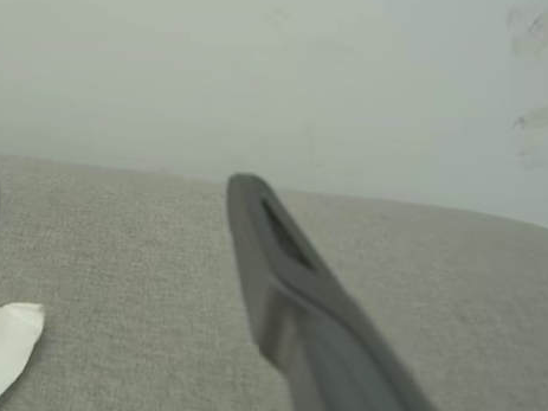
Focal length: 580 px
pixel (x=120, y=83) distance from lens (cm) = 56.6
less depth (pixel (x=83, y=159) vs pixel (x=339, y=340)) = pixel (x=339, y=340)
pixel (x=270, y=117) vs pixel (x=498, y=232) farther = pixel (x=270, y=117)
